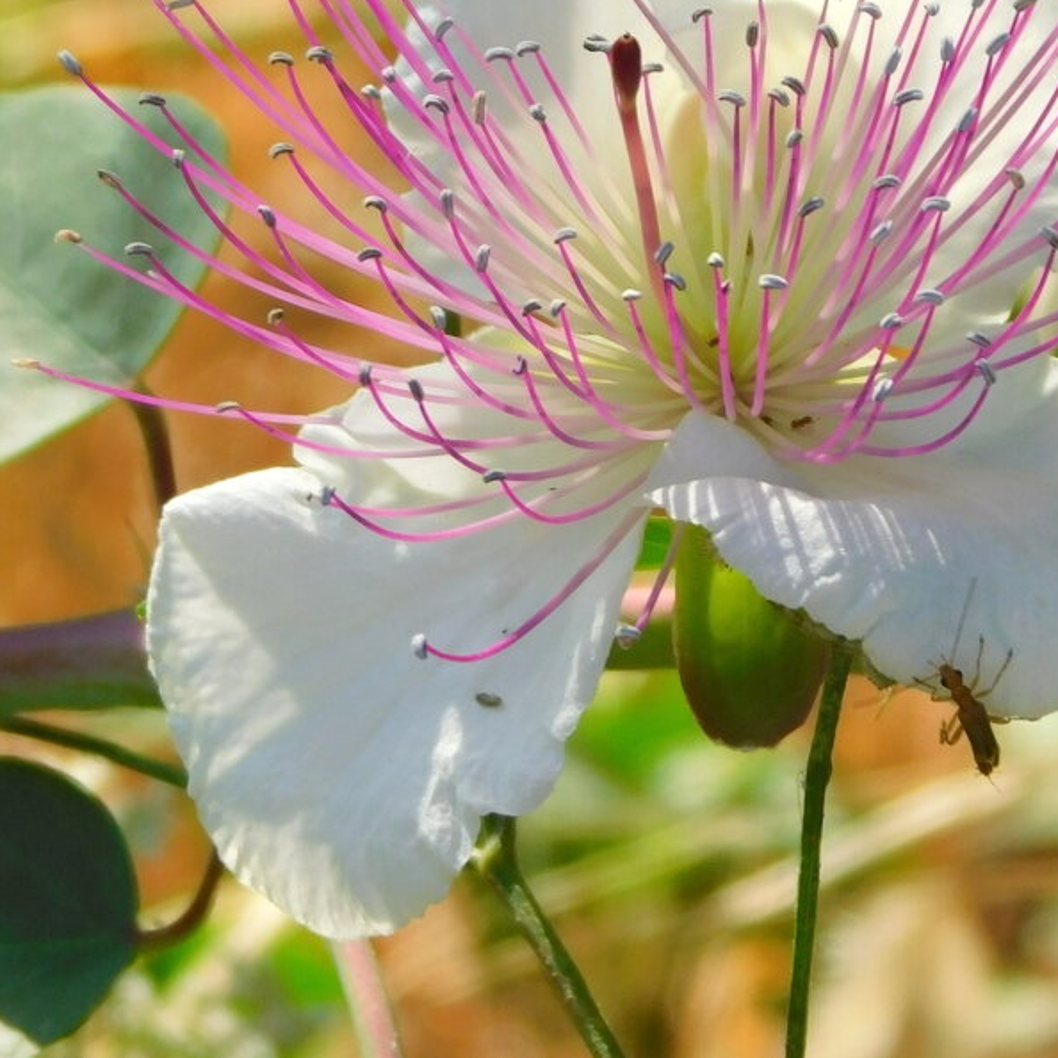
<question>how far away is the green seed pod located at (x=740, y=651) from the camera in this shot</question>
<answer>14.6 centimetres</answer>
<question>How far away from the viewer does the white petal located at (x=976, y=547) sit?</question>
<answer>14.1 centimetres</answer>
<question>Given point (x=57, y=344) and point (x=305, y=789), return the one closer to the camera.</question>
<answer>Point (x=305, y=789)</answer>
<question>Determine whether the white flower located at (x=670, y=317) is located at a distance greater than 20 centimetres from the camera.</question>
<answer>No</answer>
